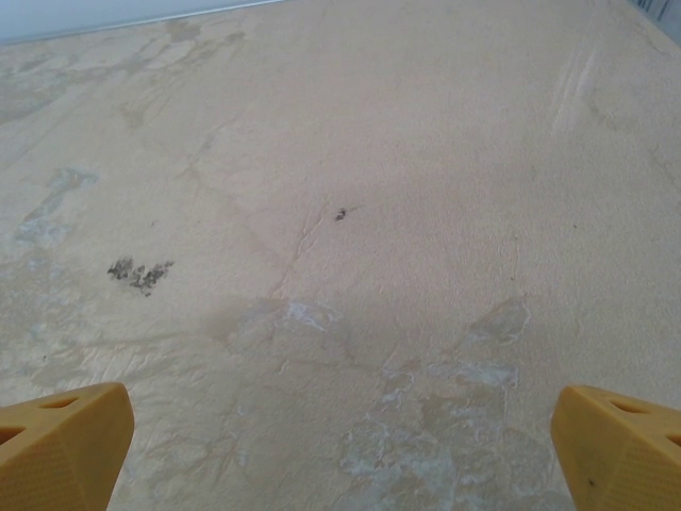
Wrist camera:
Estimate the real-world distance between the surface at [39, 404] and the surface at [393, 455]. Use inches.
Around 4.1 in
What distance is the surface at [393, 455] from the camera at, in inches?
Around 5.5 in
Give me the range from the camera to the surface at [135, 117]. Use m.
Around 0.274 m
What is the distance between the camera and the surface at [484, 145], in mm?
Around 222 mm
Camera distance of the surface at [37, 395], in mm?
Around 166 mm
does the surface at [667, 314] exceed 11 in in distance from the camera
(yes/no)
No
